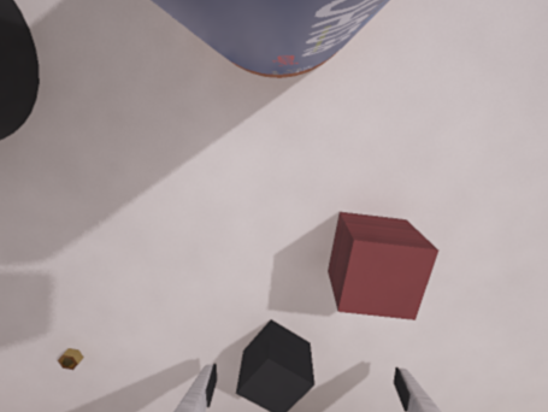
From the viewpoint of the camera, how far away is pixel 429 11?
0.109 m

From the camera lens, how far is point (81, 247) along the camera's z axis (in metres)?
0.144

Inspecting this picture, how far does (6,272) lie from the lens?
0.150 metres

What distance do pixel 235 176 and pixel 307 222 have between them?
3.8 centimetres

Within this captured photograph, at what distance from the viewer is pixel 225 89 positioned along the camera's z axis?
4.73 inches

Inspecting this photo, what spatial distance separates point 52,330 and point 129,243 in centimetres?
7.1

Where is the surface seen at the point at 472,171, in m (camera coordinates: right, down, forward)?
(0.085, -0.015, 0.126)

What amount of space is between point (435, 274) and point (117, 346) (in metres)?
0.169

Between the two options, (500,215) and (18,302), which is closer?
(500,215)

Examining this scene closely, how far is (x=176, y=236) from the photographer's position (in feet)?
0.462

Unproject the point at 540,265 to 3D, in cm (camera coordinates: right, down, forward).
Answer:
(12.7, 2.8, 13.9)

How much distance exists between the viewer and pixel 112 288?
0.151 m

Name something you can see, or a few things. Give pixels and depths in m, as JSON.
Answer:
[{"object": "cube", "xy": [379, 266], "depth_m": 0.108}, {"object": "nut", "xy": [70, 359], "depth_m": 0.166}, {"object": "block", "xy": [276, 369], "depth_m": 0.131}]

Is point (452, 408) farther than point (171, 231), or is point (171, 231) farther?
point (452, 408)

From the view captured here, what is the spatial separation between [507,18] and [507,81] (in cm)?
2.1

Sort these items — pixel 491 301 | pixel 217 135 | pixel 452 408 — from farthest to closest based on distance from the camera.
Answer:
pixel 452 408, pixel 491 301, pixel 217 135

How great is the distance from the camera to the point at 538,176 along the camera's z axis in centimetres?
12.6

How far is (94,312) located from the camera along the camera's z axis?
6.15 inches
